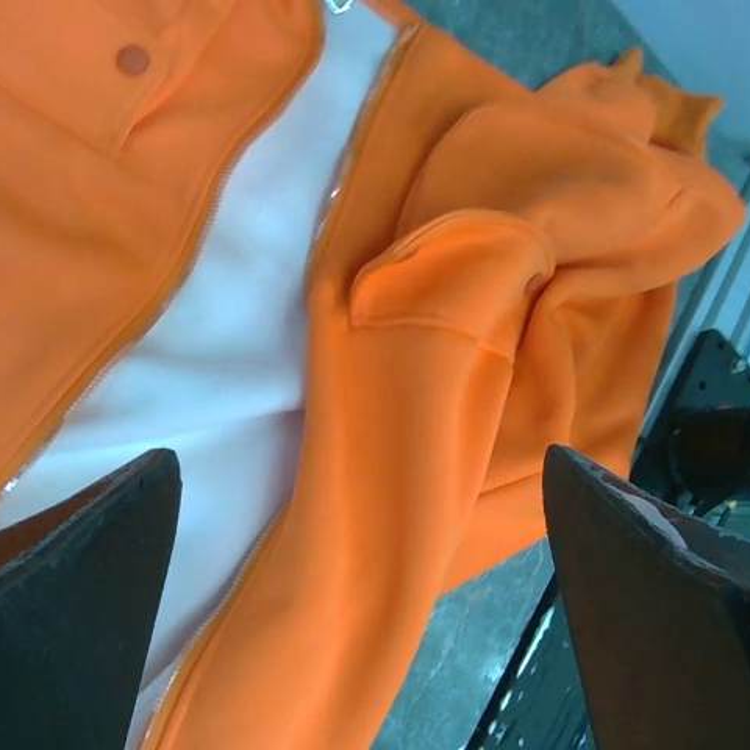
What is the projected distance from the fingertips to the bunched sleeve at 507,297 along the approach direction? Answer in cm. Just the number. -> 18.0
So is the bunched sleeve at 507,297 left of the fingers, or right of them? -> right
